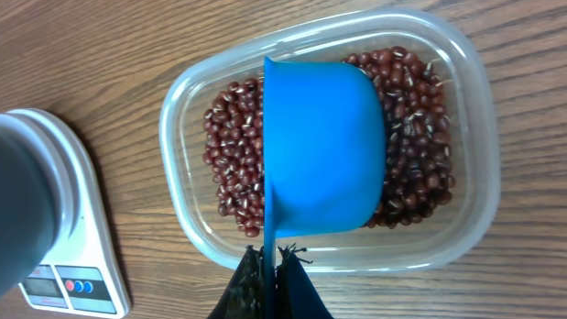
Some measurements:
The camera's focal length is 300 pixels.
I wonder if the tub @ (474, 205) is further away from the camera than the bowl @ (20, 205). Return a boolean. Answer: false
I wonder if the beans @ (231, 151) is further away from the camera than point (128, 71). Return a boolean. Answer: false
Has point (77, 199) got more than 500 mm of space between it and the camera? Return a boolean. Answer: false
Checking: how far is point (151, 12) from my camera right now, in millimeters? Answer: ~238 mm
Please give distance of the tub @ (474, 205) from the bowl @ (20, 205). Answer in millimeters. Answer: ~297 mm
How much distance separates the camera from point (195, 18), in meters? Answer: ~0.226 m
